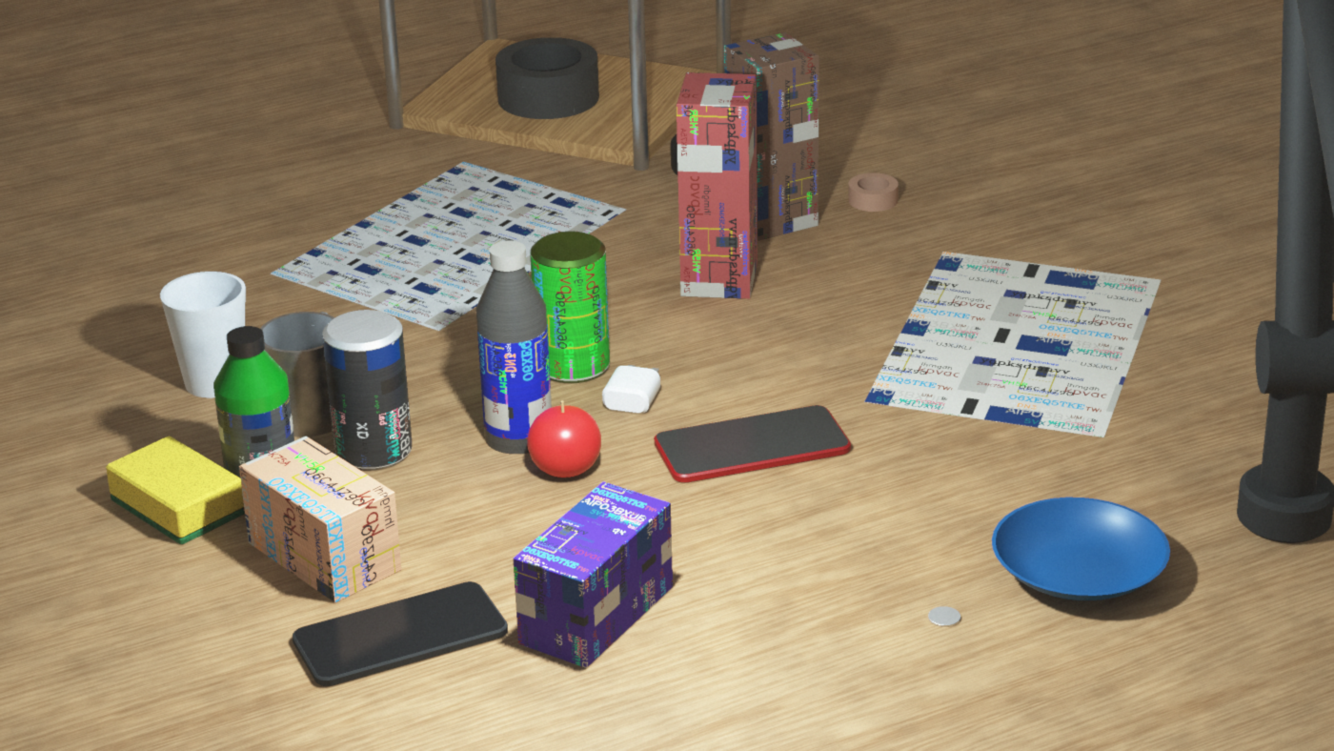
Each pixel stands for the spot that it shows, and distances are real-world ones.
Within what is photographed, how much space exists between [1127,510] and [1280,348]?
0.180 metres

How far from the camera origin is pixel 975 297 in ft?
7.909

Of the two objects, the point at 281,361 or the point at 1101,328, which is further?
the point at 1101,328

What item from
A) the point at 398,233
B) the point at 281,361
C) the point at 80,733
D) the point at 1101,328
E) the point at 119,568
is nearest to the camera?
the point at 80,733

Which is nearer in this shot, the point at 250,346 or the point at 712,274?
the point at 250,346

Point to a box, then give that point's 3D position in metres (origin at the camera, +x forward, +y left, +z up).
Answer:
[321,518], at (1.973, 0.264, -0.110)

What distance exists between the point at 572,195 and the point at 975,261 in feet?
1.391

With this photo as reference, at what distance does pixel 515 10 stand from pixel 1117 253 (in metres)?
0.894

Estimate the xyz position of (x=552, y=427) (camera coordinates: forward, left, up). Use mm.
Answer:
(2125, 95, -43)

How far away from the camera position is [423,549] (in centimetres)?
206.7

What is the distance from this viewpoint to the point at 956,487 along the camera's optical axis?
212.8 cm

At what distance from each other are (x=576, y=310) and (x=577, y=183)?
41.8cm

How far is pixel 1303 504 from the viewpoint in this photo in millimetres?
2030

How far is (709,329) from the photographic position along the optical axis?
93.34 inches

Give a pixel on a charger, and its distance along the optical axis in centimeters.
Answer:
[632, 389], 223.1 centimeters

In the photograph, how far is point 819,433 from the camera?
2192 millimetres

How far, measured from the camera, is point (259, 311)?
2421 mm

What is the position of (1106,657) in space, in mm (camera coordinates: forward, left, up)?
(1921, -327, -210)

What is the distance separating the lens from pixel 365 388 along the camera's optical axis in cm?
212.8
